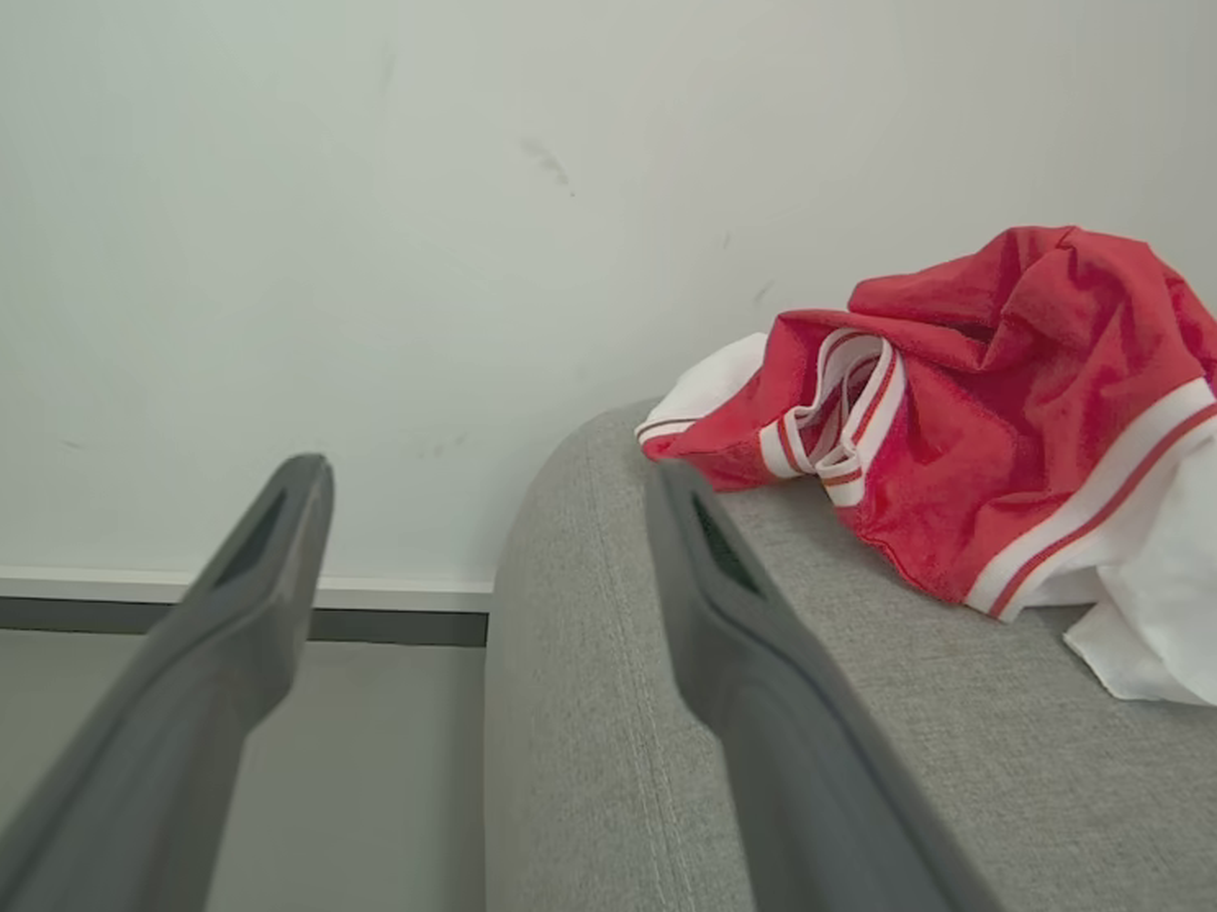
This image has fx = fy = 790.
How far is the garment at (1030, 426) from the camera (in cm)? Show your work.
Actual span ≈ 13.5 cm
Edge pixels: (943, 598), (1126, 239)
Span in the image = √((1126 − 943)² + (598 − 239)²) = 403 px
Distance from the camera = focal length × actual span ÷ span in the image = 790 × 13.5 ÷ 403 = 26.5 cm
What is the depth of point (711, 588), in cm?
8.2
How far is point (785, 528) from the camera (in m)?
0.324
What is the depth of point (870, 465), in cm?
30.2
